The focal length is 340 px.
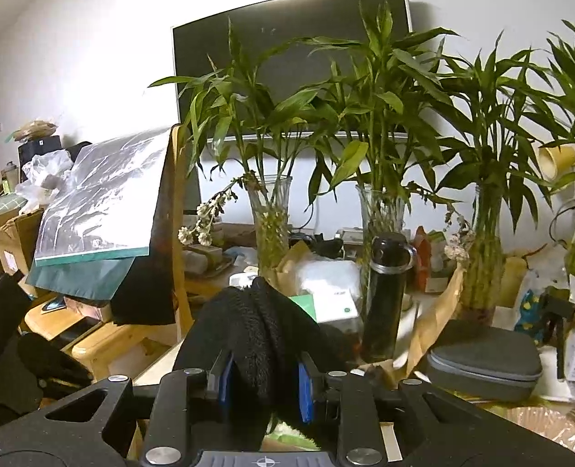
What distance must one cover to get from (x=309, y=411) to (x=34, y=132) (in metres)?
2.155

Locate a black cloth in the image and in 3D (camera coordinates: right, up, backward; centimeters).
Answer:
[266,334], at (-0.7, -3.5, -11.7)

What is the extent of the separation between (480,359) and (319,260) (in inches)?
18.45

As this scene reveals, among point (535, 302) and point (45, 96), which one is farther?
point (45, 96)

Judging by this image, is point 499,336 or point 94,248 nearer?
point 499,336

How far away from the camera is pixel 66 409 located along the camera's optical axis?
0.061 m

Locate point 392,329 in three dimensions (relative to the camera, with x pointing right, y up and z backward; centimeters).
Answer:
(18.9, -16.7, -57.6)

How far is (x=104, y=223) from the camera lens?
2.815ft

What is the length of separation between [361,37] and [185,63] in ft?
2.344

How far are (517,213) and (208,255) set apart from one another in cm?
99.9

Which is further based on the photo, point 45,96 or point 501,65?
point 45,96

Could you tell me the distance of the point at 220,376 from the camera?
0.299 feet

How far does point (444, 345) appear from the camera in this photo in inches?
20.21

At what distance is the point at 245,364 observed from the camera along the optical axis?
0.111 m

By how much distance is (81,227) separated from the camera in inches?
34.26

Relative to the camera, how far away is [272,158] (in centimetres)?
75.7

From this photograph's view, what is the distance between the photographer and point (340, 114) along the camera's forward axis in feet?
2.009

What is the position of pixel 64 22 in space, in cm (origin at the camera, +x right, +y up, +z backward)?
(-140.3, 146.3, -157.9)
